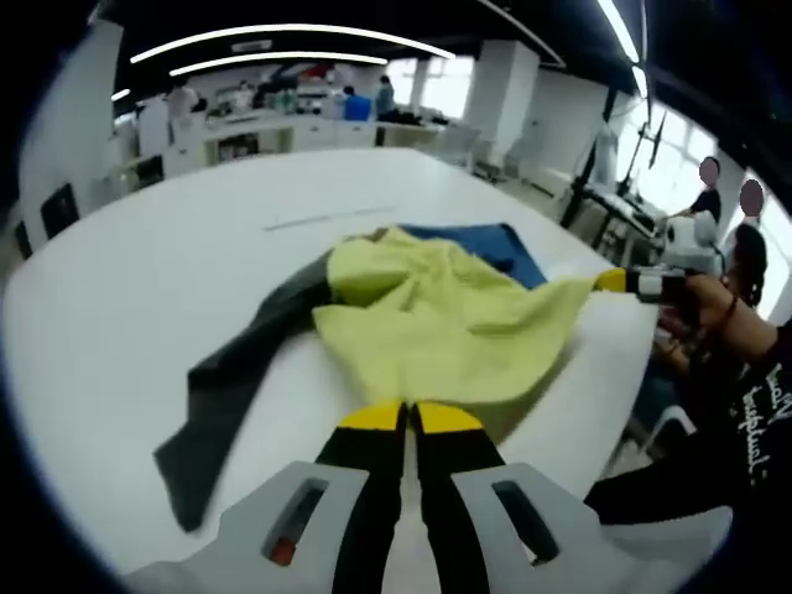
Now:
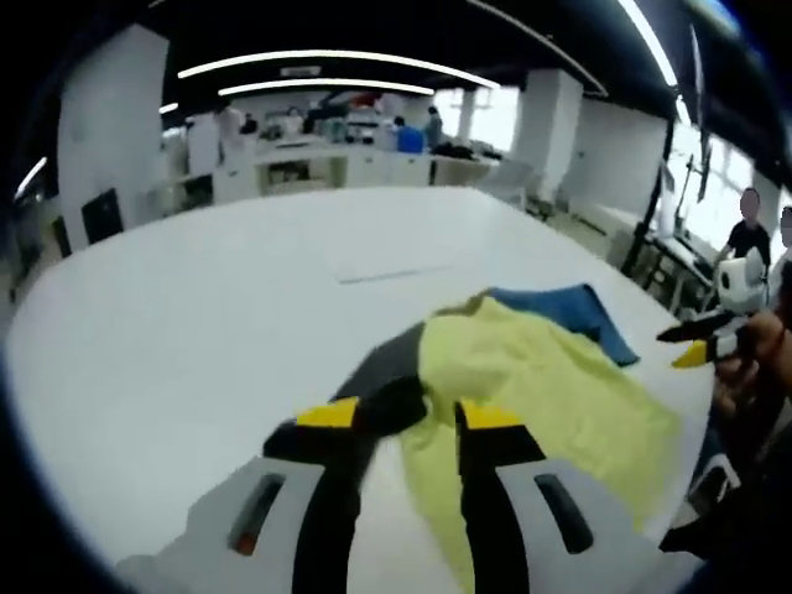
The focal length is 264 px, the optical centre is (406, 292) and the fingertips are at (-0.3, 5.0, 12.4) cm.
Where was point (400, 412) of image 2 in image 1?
[304, 315]
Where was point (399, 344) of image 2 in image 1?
[312, 267]
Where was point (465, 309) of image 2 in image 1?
[372, 237]
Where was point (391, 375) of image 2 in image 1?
[301, 288]
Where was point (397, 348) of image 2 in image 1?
[311, 270]
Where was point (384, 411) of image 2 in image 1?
[287, 313]
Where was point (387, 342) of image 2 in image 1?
[301, 268]
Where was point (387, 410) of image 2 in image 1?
[291, 312]
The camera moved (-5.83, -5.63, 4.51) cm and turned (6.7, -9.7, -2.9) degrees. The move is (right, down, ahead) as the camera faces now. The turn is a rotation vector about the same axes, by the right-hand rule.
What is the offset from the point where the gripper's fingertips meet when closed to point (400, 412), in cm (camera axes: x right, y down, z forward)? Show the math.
Match in image 1: (304, 315)
Lens distortion: too large to triangulate
Estimated depth ≈ 22.1 cm
Right of the camera ≈ -0.5 cm
Down from the camera ≈ 10.9 cm
From the fingertips = (right, down, depth) - fingertips = (-0.5, 10.9, 22.1) - (-0.3, 5.0, 12.4) = (-0.2, 5.9, 9.7) cm
Between the fingers? no
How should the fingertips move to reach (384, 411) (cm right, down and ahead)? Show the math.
Match in image 1: (287, 313)
Lens distortion: too large to triangulate
Estimated depth ≈ 21.7 cm
Right of the camera ≈ -2.0 cm
Down from the camera ≈ 10.6 cm
From the fingertips = (right, down, depth) - fingertips = (-2.0, 10.6, 21.7) - (-0.3, 5.0, 12.4) = (-1.7, 5.6, 9.3) cm
Between the fingers? no
